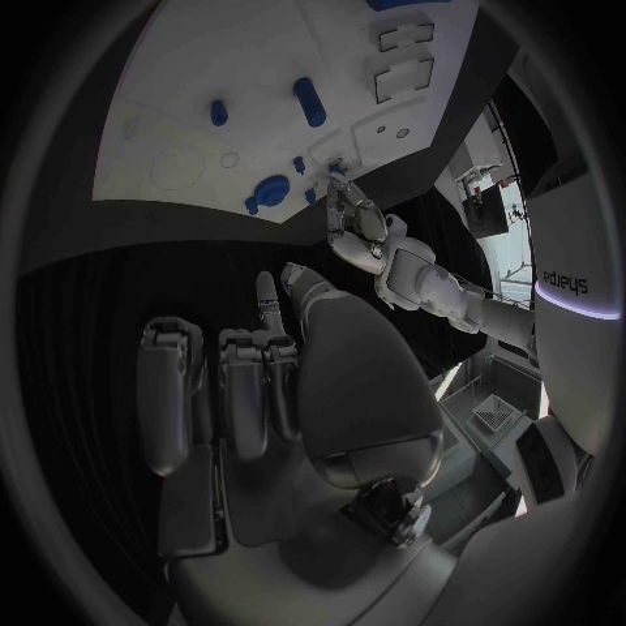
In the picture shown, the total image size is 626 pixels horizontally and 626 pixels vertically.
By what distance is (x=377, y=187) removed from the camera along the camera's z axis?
1.391 feet

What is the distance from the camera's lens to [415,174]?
0.384 meters

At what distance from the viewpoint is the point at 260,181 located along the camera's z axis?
0.234m

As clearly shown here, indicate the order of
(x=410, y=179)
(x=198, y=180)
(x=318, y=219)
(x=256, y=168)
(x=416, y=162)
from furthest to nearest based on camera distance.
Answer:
(x=318, y=219) → (x=410, y=179) → (x=416, y=162) → (x=256, y=168) → (x=198, y=180)

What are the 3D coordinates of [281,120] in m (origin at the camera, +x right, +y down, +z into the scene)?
(-0.028, -0.154, 0.132)

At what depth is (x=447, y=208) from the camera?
1179 millimetres

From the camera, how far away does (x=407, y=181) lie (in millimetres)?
431

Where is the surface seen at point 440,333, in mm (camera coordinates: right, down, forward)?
(978, 118, 1095)

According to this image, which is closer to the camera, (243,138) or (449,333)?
(243,138)

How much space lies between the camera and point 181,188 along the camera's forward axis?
162 mm

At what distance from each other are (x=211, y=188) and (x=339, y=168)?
209 millimetres

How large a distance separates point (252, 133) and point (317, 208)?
1.100 feet

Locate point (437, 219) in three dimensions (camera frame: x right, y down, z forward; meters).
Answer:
(1.124, -0.661, 1.210)

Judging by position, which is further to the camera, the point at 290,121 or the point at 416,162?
the point at 416,162

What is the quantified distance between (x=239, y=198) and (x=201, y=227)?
93 mm

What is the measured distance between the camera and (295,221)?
0.476 metres

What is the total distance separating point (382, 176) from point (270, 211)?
0.288 m

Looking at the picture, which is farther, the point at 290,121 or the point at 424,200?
the point at 424,200

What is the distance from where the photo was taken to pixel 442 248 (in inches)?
48.38

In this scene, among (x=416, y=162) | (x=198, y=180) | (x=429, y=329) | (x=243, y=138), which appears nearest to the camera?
(x=243, y=138)

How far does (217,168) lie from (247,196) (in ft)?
0.293

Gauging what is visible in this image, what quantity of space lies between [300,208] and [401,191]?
1.241 feet

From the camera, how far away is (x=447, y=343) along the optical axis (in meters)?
1.106
